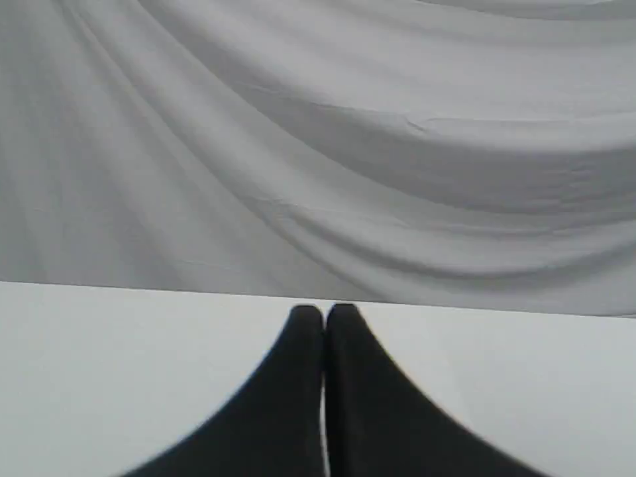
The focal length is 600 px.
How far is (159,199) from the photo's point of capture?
139.6cm

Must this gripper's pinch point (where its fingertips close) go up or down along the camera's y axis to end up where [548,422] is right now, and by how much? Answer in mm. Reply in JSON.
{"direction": "down", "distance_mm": 134}

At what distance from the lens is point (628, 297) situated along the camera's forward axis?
1339 millimetres

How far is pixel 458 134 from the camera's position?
3.971 feet

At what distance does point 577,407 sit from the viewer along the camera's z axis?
547 millimetres

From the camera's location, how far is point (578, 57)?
1.161m

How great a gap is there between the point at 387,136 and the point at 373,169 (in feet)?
0.278

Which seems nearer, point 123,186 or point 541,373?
point 541,373

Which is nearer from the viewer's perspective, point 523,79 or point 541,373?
point 541,373

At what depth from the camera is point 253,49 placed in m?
1.233

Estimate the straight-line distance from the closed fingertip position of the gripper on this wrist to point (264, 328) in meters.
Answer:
0.538

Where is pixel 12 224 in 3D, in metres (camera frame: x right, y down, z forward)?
(-0.759, -0.035, 1.497)

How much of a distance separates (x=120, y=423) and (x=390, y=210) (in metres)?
0.908

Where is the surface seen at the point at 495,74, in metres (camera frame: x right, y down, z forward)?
(0.357, -0.330, 1.189)

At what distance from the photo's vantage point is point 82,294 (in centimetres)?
70.5

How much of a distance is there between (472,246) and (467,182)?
157 millimetres

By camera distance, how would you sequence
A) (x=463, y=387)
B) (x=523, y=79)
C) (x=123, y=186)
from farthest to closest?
(x=123, y=186) > (x=523, y=79) > (x=463, y=387)

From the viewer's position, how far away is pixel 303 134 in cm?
128.5

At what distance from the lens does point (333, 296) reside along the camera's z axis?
1414 mm

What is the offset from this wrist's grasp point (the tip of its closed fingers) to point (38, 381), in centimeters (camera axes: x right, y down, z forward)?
(-24.9, 10.4, 41.7)

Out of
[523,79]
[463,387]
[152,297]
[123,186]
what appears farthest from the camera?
[123,186]

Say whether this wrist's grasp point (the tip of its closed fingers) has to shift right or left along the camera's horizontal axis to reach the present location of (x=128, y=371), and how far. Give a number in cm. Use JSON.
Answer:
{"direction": "left", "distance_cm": 17.7}

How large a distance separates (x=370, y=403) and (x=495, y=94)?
120.6 centimetres

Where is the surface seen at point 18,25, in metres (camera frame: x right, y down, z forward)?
(-0.670, -0.477, 1.322)

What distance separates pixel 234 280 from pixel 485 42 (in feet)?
2.535

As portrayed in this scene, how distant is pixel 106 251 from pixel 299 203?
1.641 feet
